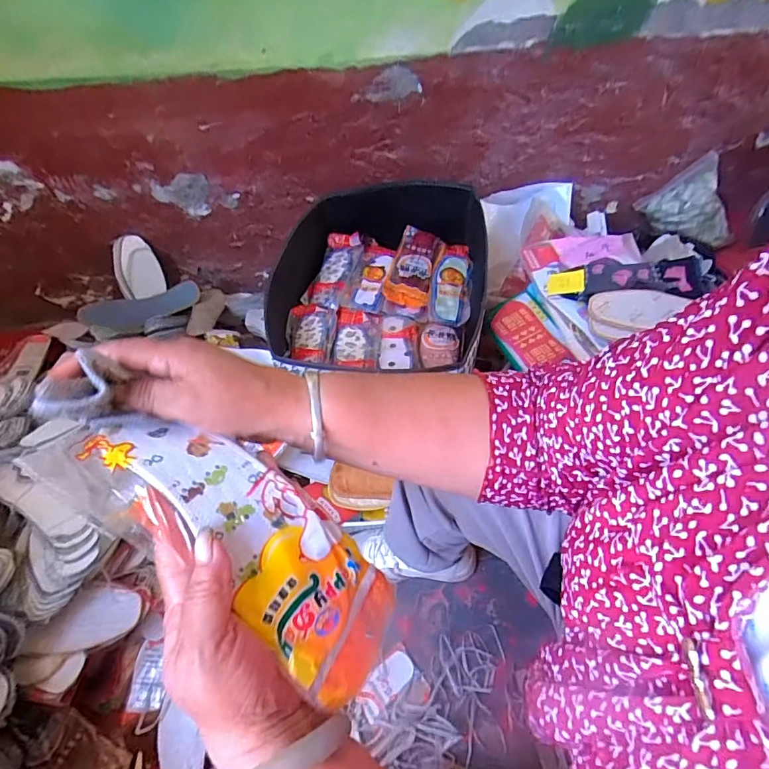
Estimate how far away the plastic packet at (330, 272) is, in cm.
90.4
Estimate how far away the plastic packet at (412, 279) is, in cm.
87.8
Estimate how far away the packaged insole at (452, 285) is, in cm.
87.6
